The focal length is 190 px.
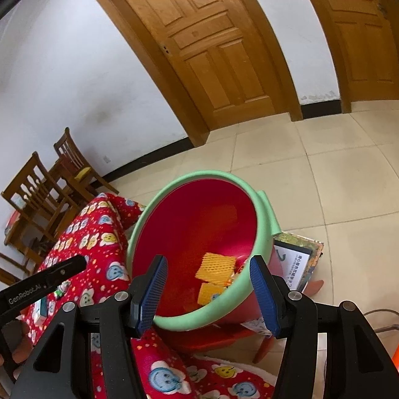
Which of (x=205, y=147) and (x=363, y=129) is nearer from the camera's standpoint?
(x=363, y=129)

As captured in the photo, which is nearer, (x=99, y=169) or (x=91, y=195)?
(x=91, y=195)

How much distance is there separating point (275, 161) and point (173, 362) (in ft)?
3.713

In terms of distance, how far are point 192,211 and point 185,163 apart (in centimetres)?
128.6

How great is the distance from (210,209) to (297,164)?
829 millimetres

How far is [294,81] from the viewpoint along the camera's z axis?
1.040 m

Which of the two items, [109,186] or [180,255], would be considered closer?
[180,255]

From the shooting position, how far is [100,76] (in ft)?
4.241

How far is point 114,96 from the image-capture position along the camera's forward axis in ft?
4.743

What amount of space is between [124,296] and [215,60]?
1681 millimetres

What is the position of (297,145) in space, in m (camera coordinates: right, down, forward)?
(0.619, -0.350, 1.068)

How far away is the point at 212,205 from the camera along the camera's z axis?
0.355m

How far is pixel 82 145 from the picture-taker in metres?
1.976

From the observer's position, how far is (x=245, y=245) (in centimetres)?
42.4

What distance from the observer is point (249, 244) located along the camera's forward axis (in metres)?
0.418

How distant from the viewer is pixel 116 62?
1.180m

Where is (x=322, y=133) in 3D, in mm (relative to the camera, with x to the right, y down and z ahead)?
(815, -458, 1028)

